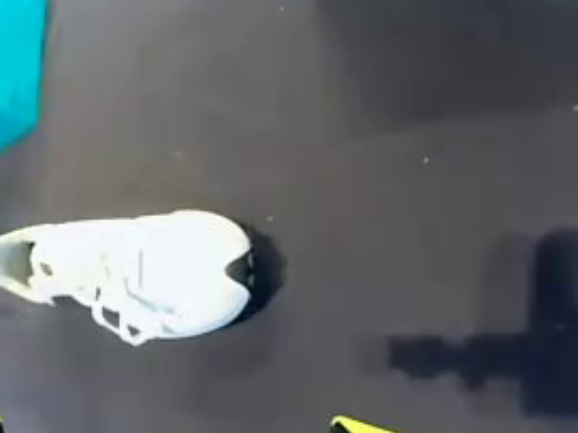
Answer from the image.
Measure how far the sneaker at (120, 269) and point (310, 412) are from each other. Measure in m. Use a full sentence. Answer: Point (310, 412) lies at a distance from the sneaker at (120, 269) of about 0.187 m.
Measure point (489, 374) to point (92, 331), straight line. Measure in m. Use a full sentence. Answer: The 3D distance between point (489, 374) and point (92, 331) comes to 0.394 m.
Find the distance between the sneaker at (120, 269) and the camera. Measure in m. Use a full sentence. Answer: The range from the camera to the sneaker at (120, 269) is 0.329 m.
How far is point (549, 327) from where the picture was taken, in m? Use a full sentence. Answer: Point (549, 327) sits 0.261 m from the camera.
Depth order question: does point (508, 278) come after point (92, 331) going away from the camera? True or false? Answer: false
